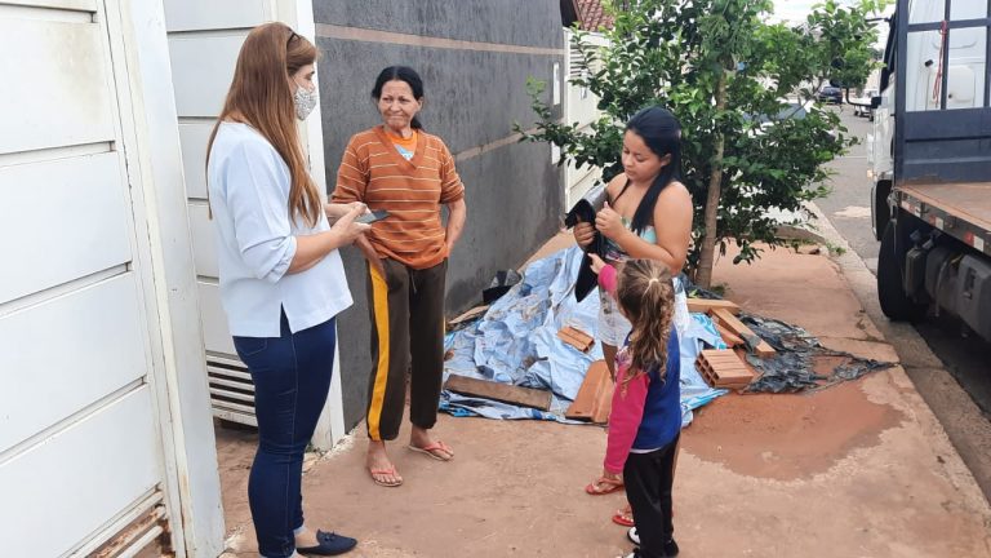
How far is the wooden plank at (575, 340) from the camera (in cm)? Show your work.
Edges: (558, 330), (591, 347)
Actual size ≈ 23.3 cm
Apparent size = √((591 - 558)² + (347 - 330)²) = 37 px
Focal length ≈ 790 px
Depth = focal length · actual size / apparent size = 790 · 23.3 / 37 = 497.5 cm
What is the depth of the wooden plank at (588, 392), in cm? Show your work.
Edges: (603, 360), (584, 421)
Actual size ≈ 36.1 cm
Apparent size = √((603 - 584)² + (421 - 360)²) = 64 px
Depth = focal length · actual size / apparent size = 790 · 36.1 / 64 = 445.6 cm
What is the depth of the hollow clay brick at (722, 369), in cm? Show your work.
Edges: (697, 369), (753, 369)
Actual size ≈ 33.7 cm
Apparent size = 753 - 697 = 56 px
Depth = focal length · actual size / apparent size = 790 · 33.7 / 56 = 475.4 cm
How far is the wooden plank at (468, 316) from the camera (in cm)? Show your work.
Edges: (447, 325), (489, 306)
Actual size ≈ 33.9 cm
Apparent size = √((489 - 447)² + (325 - 306)²) = 46 px
Depth = focal length · actual size / apparent size = 790 · 33.9 / 46 = 582.2 cm
